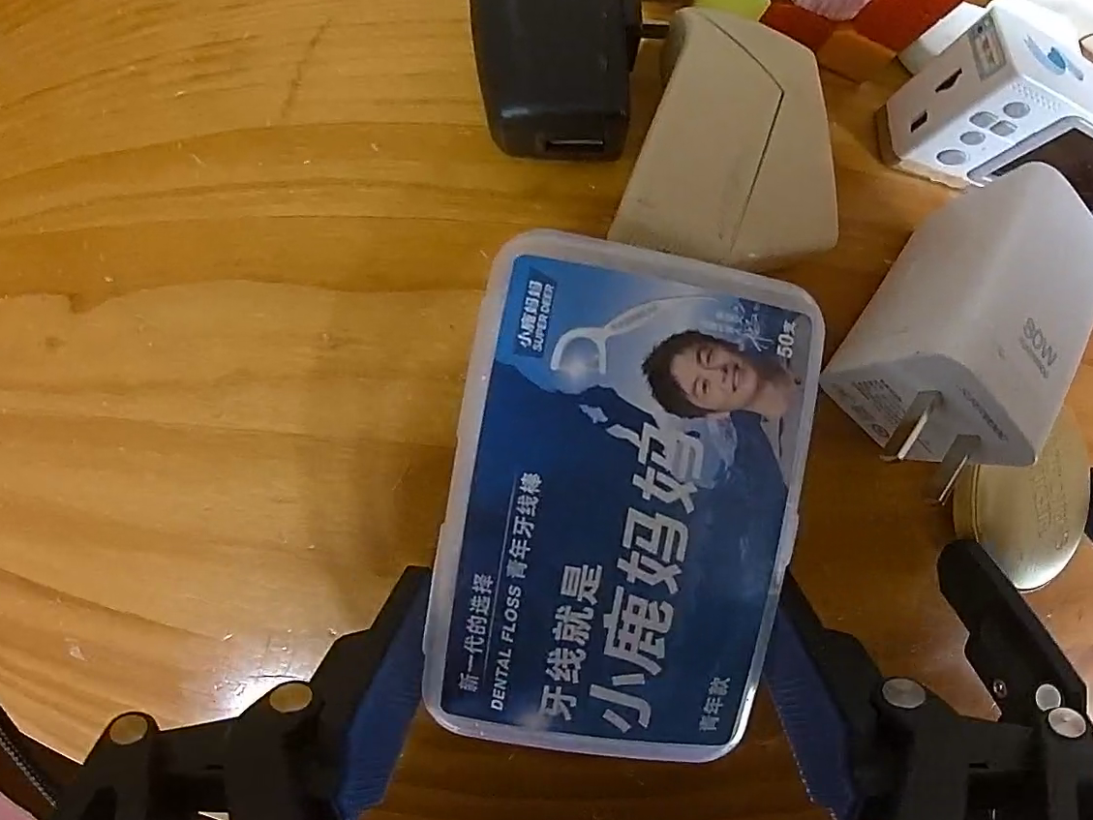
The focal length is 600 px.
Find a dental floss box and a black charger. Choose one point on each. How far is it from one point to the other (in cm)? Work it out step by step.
Dental floss box: at (624, 495), depth ≈ 9.4 cm
Black charger: at (557, 45), depth ≈ 10.3 cm
Offset across the image ≈ 8.9 cm
Depth offset = 10.3 - 9.4 = 0.9 cm
Straight-line distance = sqrt(offset across the image^2 + depth offset^2) = sqrt(8.9^2 + 0.9^2) = 8.9 cm
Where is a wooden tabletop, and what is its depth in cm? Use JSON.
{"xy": [155, 214], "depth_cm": 11.6}
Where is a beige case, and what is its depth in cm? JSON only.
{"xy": [731, 151], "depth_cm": 10.5}
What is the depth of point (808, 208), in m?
0.108
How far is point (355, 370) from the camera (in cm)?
12.2
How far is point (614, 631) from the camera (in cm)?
9.4
